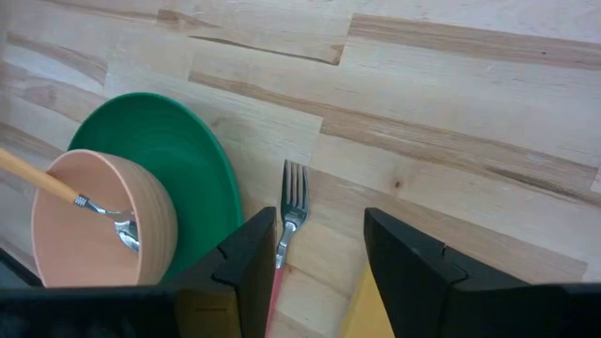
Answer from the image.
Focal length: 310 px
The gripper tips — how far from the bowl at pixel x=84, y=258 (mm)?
333 mm
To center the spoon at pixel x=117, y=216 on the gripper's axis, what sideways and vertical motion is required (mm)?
left 195 mm, down 97 mm
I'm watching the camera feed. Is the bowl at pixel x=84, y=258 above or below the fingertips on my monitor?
below
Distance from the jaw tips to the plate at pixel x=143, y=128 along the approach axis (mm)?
224 mm
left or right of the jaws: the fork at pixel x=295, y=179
left
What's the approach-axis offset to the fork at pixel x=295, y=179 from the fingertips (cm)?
15 cm
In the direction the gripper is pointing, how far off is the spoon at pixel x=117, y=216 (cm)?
18 cm
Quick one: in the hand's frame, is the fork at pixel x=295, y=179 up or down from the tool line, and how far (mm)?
down 47 mm
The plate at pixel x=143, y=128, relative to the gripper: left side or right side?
left
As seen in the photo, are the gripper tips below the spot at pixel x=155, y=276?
no
